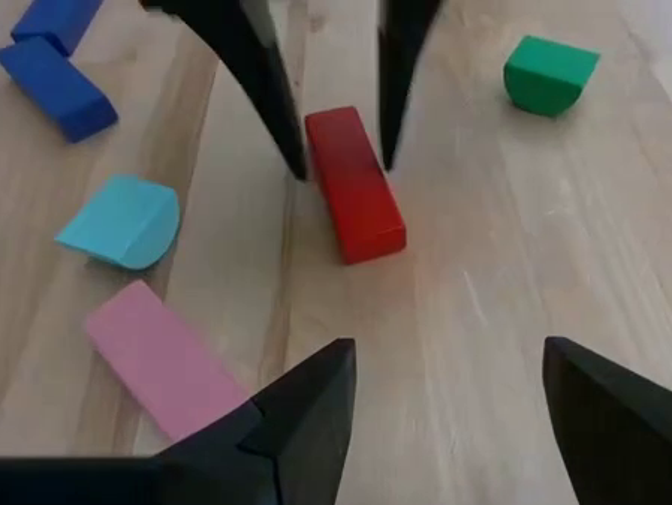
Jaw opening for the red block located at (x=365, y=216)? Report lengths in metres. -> Maybe 0.025 metres.
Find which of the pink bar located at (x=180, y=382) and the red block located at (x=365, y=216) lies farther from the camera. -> The red block.
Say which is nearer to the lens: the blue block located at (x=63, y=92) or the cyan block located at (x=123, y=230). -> Pretty sure it's the cyan block.
